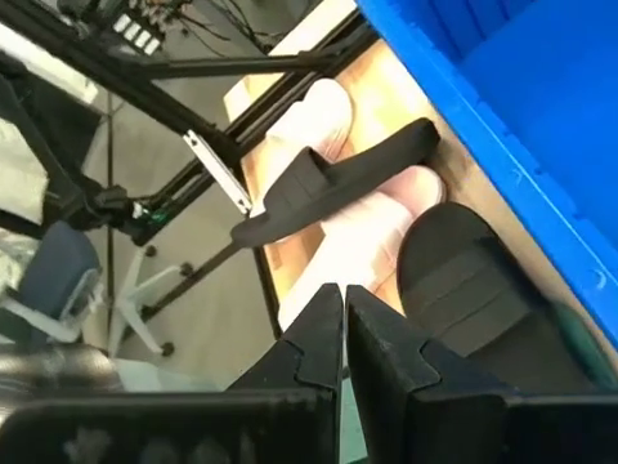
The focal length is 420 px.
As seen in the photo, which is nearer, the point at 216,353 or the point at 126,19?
the point at 126,19

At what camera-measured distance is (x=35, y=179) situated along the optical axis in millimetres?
2856

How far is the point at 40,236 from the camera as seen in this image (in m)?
2.654

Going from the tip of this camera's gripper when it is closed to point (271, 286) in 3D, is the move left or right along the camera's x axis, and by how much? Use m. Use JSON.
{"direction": "left", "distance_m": 0.064}

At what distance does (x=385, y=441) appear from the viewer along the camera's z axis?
0.071 meters

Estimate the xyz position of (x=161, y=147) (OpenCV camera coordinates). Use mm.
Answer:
(-946, -542, 2697)

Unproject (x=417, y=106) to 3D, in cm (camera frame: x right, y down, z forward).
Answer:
(13.9, -16.0, 53.3)

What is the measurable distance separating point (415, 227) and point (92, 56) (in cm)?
45.2

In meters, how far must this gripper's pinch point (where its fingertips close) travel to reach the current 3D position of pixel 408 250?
0.288

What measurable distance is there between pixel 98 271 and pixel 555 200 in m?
1.804

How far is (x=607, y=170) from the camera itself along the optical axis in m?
0.371

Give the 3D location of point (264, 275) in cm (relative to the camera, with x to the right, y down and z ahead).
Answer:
(-6.3, 6.1, 59.5)

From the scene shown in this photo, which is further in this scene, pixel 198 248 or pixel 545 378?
pixel 198 248

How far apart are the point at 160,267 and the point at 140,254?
14.1cm

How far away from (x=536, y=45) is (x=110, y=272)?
2.581m

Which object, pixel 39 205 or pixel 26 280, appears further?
pixel 39 205

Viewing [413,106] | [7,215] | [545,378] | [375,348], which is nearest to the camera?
[375,348]

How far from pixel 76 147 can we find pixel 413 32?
3543 mm

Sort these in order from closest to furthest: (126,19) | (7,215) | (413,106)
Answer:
(413,106), (126,19), (7,215)

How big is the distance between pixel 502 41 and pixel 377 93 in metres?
0.167

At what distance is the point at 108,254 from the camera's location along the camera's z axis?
2650 millimetres

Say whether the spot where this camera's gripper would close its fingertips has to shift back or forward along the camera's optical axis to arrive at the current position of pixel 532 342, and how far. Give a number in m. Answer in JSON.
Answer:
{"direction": "forward", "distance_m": 0.204}

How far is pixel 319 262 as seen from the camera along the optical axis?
50.1 centimetres

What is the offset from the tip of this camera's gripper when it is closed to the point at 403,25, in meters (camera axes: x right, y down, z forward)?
(0.059, -0.171, 0.199)

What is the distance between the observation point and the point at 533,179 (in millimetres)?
213

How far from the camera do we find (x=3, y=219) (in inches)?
98.95

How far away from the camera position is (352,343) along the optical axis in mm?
91
